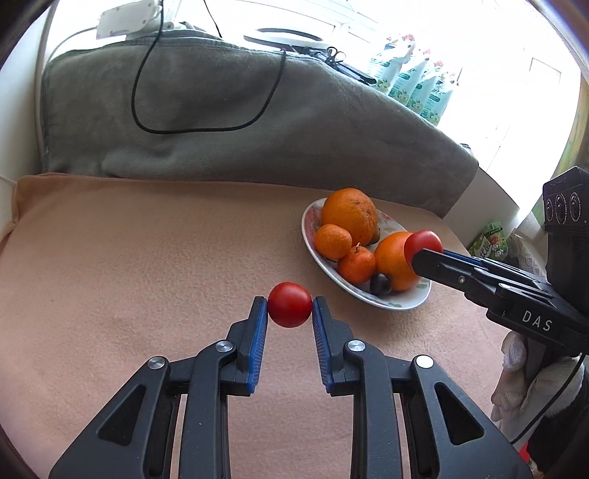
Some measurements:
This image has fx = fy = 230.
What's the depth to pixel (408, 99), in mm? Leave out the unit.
414
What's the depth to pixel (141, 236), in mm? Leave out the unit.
197
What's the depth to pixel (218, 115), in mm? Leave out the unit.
220
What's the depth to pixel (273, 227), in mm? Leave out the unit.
267
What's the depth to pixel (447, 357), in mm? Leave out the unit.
192
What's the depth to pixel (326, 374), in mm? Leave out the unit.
71
